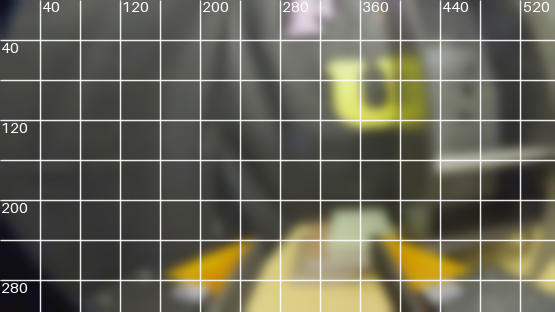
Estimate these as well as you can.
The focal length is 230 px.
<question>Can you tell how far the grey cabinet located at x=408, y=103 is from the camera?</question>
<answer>17.9 in</answer>
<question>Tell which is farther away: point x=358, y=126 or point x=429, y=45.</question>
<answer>Point x=358, y=126</answer>
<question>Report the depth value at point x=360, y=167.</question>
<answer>32.8 in</answer>
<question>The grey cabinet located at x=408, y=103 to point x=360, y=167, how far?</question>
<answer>16.7 in</answer>
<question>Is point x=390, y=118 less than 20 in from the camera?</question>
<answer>Nope</answer>
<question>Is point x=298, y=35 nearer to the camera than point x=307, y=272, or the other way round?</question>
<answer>Point x=307, y=272</answer>
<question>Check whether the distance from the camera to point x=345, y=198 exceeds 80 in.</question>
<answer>Nope</answer>
